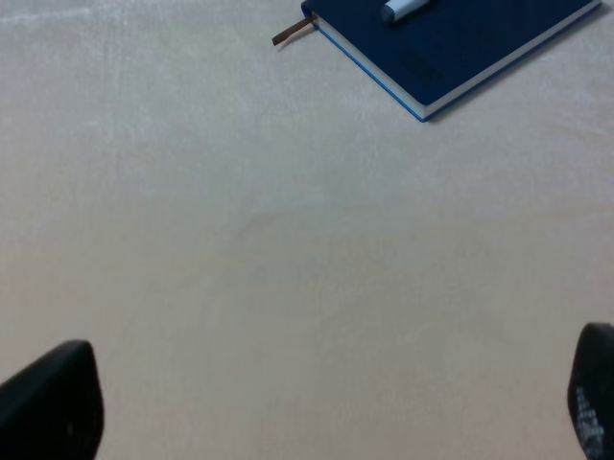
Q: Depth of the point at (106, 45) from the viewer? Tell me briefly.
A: Roughly 18.8 inches.
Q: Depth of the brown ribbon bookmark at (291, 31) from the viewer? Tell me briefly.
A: Roughly 18.7 inches.
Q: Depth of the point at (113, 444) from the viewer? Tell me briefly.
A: Roughly 12.6 inches.
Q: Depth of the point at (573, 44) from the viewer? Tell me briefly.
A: Roughly 18.7 inches.
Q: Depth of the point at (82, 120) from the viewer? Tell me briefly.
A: Roughly 17.2 inches.
